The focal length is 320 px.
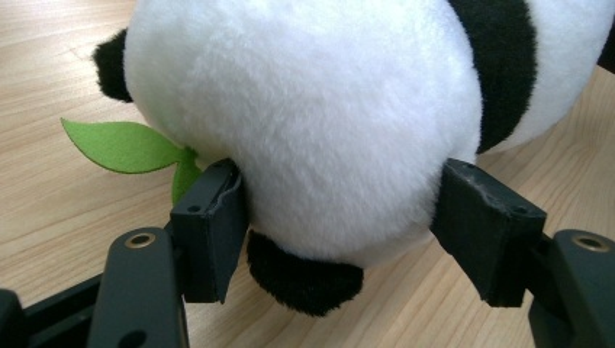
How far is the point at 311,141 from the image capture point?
9.1 cm

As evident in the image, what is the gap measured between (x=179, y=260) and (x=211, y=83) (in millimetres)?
55

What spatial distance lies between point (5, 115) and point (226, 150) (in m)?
0.152

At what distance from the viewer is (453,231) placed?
0.084 m

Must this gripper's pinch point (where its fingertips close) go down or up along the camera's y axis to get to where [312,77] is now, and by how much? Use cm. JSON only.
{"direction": "up", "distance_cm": 3.0}

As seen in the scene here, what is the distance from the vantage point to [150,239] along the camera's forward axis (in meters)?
0.069

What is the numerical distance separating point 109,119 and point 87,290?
14.0 cm

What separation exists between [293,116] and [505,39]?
0.089m

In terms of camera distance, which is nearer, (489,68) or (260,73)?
(260,73)

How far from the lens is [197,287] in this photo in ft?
0.241

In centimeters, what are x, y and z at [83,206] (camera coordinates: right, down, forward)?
(-10.2, 1.5, 14.2)

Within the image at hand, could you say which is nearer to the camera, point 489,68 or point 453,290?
point 489,68

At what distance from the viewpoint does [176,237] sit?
7.0 cm

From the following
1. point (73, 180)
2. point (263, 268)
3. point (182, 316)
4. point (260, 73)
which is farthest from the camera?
point (73, 180)

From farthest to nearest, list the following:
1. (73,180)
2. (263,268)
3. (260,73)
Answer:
(73,180), (263,268), (260,73)

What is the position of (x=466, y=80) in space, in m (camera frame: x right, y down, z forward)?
(0.055, -0.033, 0.109)

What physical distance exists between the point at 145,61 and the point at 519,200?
0.341ft

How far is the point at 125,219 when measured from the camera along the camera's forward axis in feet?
0.467

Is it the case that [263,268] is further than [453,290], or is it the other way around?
[453,290]

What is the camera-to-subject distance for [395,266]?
159 millimetres

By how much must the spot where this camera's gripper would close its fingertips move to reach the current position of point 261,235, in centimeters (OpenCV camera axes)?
(-2.7, 2.1, 0.6)

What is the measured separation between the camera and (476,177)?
81 mm

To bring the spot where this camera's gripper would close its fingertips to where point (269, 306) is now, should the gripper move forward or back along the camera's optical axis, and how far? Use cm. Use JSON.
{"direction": "forward", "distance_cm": 2.2}

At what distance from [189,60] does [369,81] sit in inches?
2.18

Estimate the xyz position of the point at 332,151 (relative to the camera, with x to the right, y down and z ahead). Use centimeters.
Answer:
(0.7, -0.7, 9.1)

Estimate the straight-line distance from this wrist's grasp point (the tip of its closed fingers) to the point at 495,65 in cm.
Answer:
7.5

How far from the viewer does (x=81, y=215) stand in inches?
5.48
